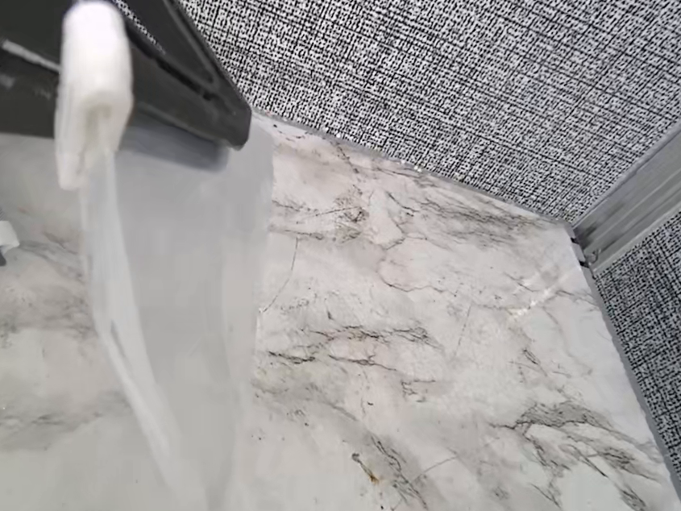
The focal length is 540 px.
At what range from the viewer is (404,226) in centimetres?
47.5

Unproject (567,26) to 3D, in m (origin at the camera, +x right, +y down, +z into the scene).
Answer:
(0.171, -0.169, 0.501)

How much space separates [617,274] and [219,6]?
1.420 ft

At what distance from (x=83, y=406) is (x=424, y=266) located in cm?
28.5

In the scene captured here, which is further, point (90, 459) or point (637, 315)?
point (637, 315)

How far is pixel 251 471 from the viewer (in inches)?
10.86

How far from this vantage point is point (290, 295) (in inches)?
14.45

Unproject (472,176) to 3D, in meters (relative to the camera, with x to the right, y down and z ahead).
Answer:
(0.121, -0.071, 0.588)

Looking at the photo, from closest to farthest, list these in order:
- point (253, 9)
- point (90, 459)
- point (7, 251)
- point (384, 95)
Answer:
point (90, 459)
point (7, 251)
point (253, 9)
point (384, 95)

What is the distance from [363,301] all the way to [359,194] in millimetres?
109

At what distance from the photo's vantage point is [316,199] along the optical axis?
0.444m

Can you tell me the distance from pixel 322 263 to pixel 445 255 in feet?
0.394

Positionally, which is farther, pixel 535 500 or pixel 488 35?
pixel 488 35

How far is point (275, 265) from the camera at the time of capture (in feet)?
1.237

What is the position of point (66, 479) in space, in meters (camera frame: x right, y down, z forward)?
(-0.127, 0.098, 0.225)

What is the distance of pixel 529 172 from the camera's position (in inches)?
23.34

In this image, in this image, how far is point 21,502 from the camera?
209 mm

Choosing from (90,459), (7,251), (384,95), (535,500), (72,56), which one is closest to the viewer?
(72,56)

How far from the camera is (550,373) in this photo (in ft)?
1.456

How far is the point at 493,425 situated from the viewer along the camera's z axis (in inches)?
15.04

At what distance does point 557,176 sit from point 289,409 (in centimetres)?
39.7

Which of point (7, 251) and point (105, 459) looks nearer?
point (105, 459)

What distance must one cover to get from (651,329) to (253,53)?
0.431 m
